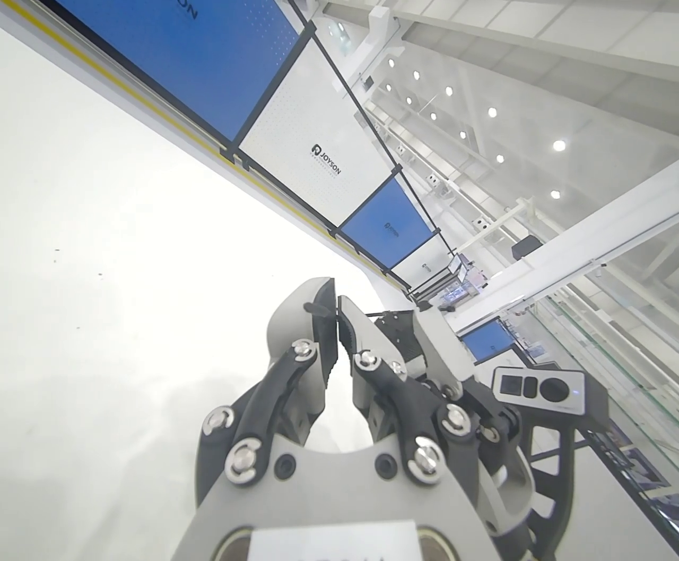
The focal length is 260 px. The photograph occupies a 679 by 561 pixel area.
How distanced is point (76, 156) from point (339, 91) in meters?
2.227

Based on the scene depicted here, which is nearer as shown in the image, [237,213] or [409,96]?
[237,213]

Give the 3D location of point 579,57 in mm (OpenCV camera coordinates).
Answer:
(2891, -2833, 2635)

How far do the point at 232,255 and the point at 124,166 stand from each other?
0.148 m

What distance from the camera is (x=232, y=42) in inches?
57.61

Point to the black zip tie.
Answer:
(318, 308)

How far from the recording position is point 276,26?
1410 millimetres

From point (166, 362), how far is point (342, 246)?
283.1 centimetres

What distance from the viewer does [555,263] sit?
3159 mm

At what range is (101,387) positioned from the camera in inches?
5.74

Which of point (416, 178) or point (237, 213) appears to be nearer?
point (237, 213)

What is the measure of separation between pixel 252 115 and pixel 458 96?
16.851 ft

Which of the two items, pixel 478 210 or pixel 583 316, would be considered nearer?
pixel 583 316

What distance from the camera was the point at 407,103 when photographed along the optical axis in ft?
20.253

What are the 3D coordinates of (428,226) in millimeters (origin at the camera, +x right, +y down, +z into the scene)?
(1170, -874, 3007)

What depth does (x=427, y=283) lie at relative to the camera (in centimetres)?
380.8

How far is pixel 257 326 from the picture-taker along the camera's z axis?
0.279 meters

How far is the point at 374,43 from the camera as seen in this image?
4.909 meters
